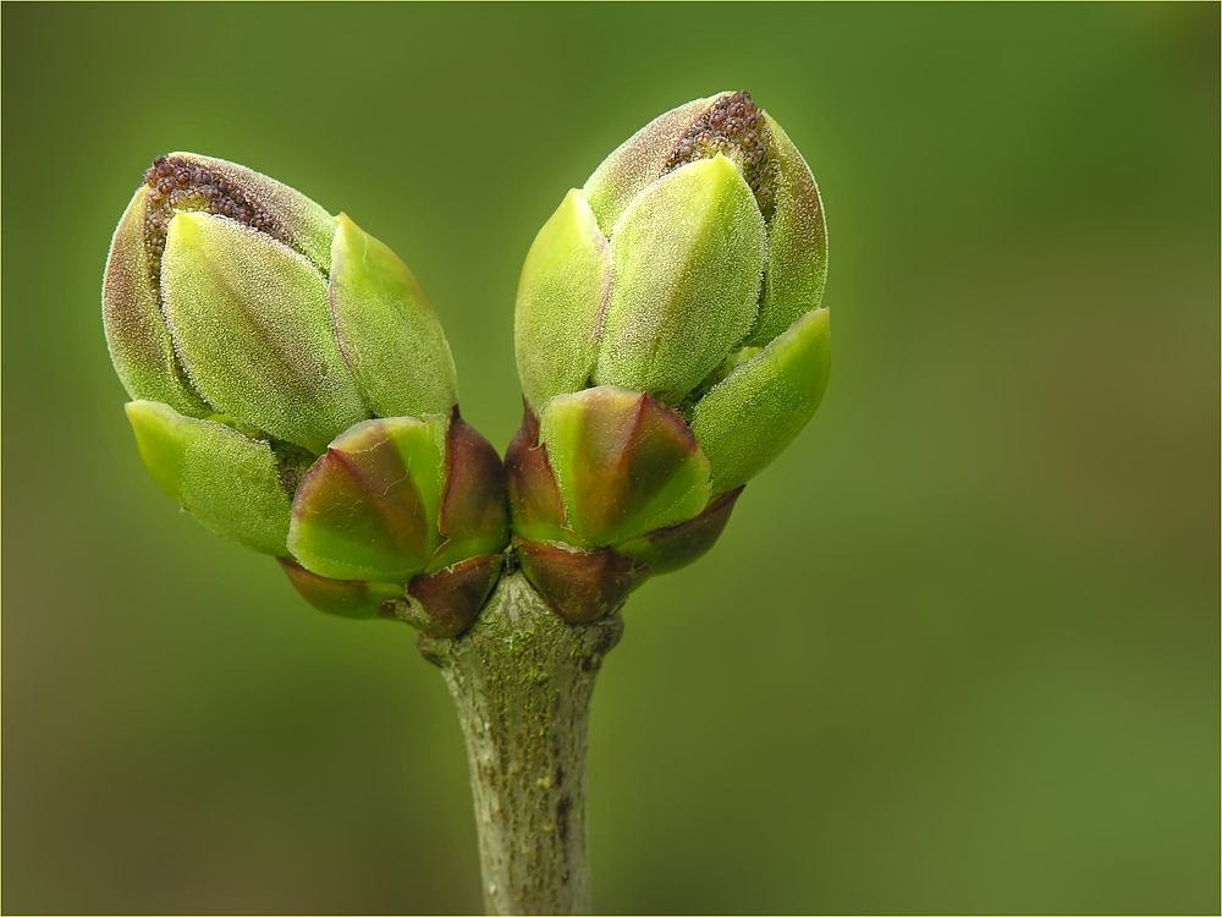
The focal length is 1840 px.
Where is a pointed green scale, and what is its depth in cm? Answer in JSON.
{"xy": [682, 279], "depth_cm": 4.6}
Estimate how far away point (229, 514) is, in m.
0.05
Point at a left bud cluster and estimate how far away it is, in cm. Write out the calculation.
Position in the image: (301, 395)
Edges: (143, 182), (469, 622)
Size in the image = sqrt((469 - 143)**2 + (622 - 182)**2) = 548 px
Real size ~ 1.4 cm
Depth = focal length * real size / size in the image = 1840 * 1.4 / 548 = 4.7 cm
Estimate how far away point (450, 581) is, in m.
0.05
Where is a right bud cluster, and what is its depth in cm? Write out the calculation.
Position in the image: (664, 350)
Edges: (572, 621), (748, 97)
Size in the image = sqrt((748 - 572)**2 + (621 - 97)**2) = 553 px
Real size ~ 1.4 cm
Depth = focal length * real size / size in the image = 1840 * 1.4 / 553 = 4.7 cm
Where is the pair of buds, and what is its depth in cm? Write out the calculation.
Position in the image: (372, 372)
Edges: (127, 411), (826, 333)
Size in the image = sqrt((826 - 127)**2 + (411 - 333)**2) = 703 px
Real size ~ 1.8 cm
Depth = focal length * real size / size in the image = 1840 * 1.8 / 703 = 4.7 cm
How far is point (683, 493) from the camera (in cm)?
4.8
